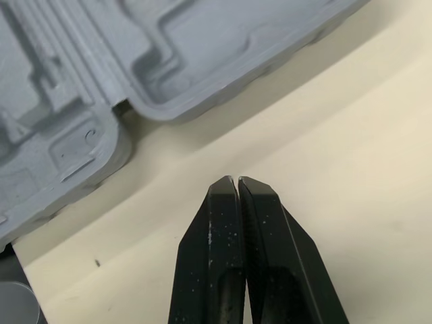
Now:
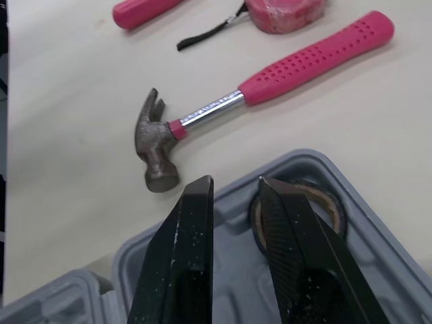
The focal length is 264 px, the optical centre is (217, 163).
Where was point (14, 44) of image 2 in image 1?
out of view
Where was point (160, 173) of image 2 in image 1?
out of view
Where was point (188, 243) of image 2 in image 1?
on the gripper
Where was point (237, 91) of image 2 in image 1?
out of view
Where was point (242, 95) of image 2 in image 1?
out of view
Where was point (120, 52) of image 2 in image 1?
out of view
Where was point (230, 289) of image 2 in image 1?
out of view
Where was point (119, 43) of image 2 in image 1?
out of view
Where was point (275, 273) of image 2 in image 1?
on the gripper
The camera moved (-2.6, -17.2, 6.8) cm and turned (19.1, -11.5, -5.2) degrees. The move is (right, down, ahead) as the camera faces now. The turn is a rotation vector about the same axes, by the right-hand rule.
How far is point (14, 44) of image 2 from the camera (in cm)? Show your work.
In image 1: out of view, so can't triangulate
Depth by eye ≈ 32.6 cm
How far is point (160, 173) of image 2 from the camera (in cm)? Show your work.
In image 1: out of view, so can't triangulate
Depth by eye ≈ 15.5 cm
